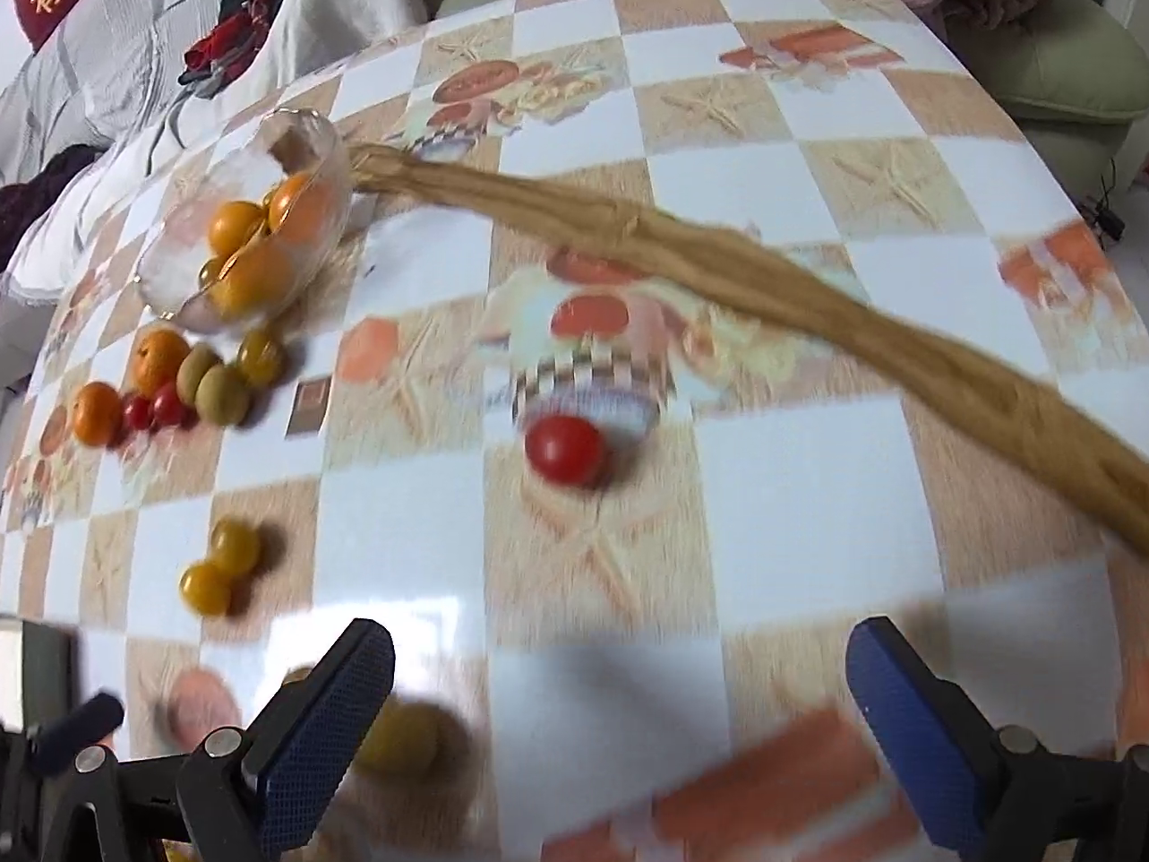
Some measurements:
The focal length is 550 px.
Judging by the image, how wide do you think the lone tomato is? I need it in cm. 2.4
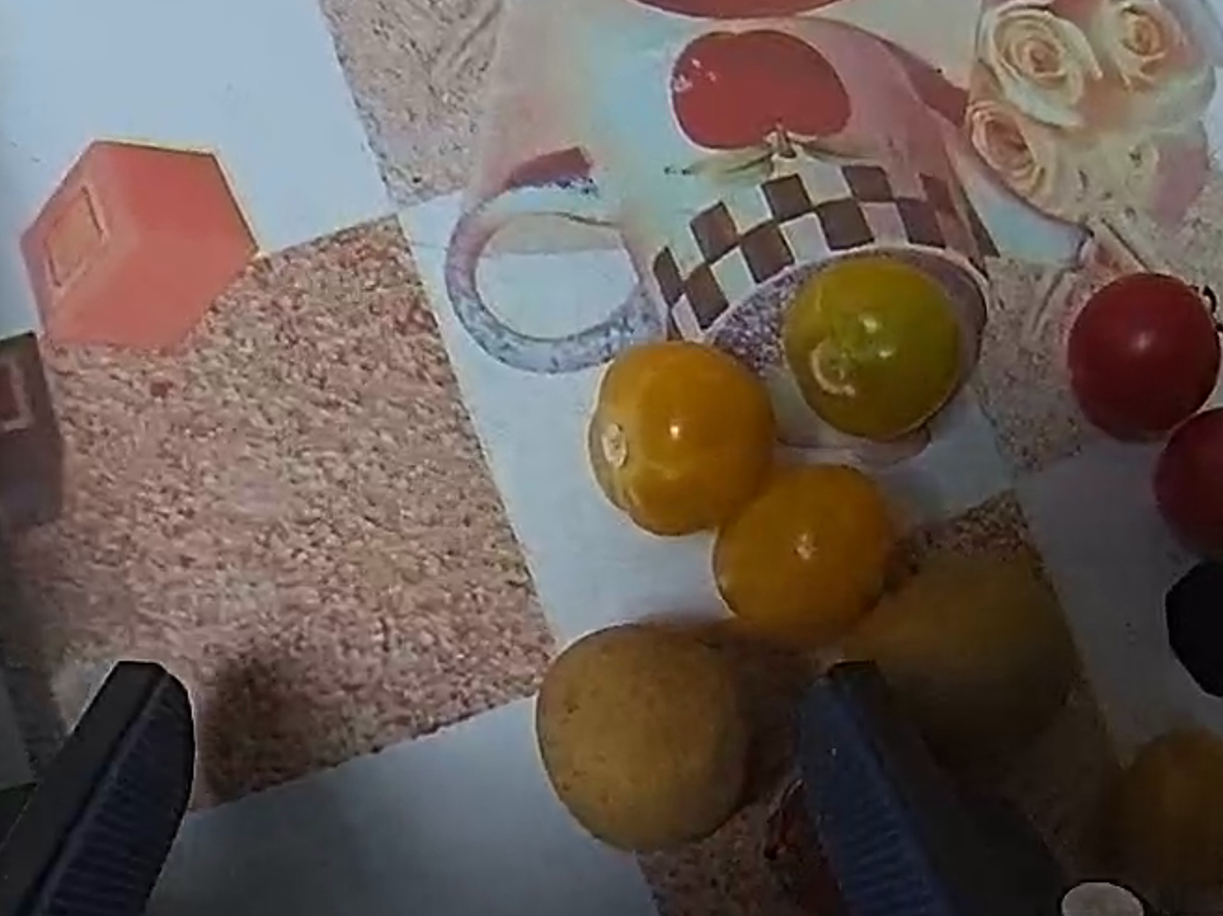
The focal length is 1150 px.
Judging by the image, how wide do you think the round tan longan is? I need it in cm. 2.2
